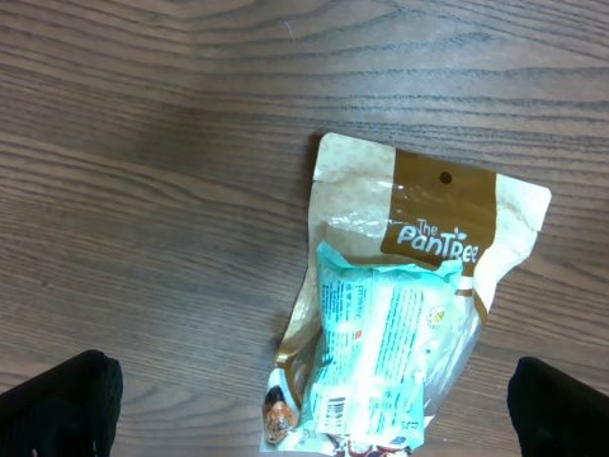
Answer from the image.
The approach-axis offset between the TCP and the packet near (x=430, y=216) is 13.8 cm.
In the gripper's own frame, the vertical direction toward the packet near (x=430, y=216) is down.
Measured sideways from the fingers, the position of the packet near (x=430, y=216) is 6.7 cm to the right.
